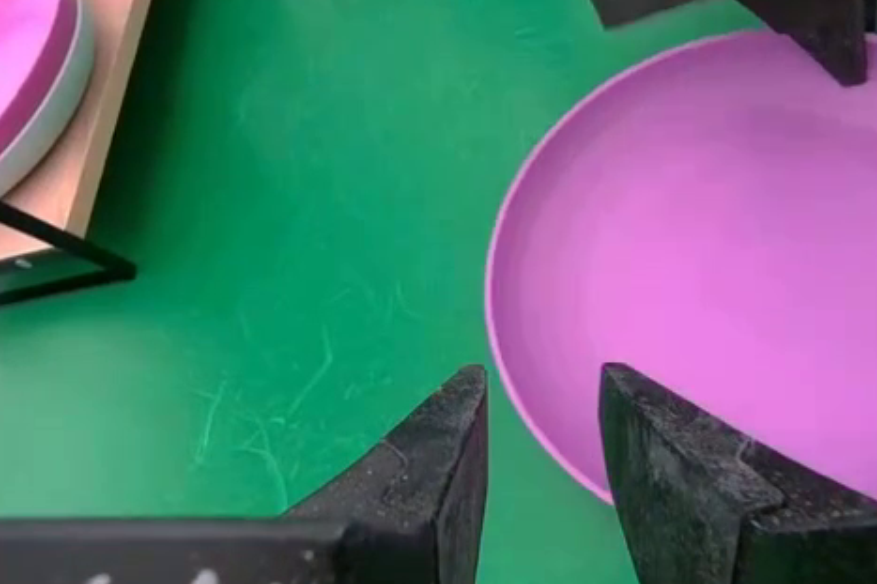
With the gripper as reference, the pink plate at pixel x=787, y=239 sits to the right.
The estimated depth of the pink plate at pixel x=787, y=239 from the camera is 9.0 in.
